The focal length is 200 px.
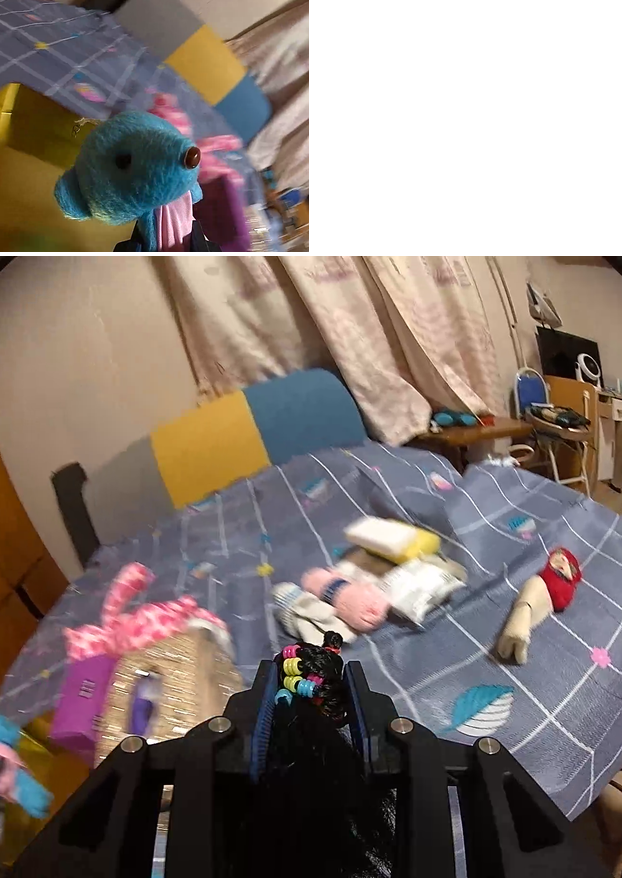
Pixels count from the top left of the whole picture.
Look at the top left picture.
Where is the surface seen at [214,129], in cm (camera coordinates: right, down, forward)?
(27.4, 0.9, 87.9)

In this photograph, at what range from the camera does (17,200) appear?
15.4cm

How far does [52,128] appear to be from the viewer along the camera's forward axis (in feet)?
0.771

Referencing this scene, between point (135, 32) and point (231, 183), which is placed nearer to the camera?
point (231, 183)

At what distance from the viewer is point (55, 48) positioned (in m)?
0.400

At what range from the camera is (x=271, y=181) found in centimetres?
124.3

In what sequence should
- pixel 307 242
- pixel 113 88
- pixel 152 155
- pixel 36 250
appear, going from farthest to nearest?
pixel 307 242 → pixel 113 88 → pixel 36 250 → pixel 152 155

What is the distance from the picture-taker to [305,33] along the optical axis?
3.059ft

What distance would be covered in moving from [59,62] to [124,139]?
1.219 feet

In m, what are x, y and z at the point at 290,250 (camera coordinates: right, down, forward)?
(1.988, 1.670, 1.880)

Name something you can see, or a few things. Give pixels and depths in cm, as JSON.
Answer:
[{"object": "blue plush toy", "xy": [127, 174], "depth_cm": 8.3}]

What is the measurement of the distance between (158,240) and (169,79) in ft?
2.398

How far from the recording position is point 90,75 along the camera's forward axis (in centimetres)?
41.9

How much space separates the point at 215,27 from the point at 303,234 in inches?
95.18

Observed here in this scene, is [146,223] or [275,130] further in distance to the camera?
[275,130]

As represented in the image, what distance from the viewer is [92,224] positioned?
0.650 feet

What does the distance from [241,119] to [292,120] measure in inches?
18.02

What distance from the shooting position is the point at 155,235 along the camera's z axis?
0.287 feet
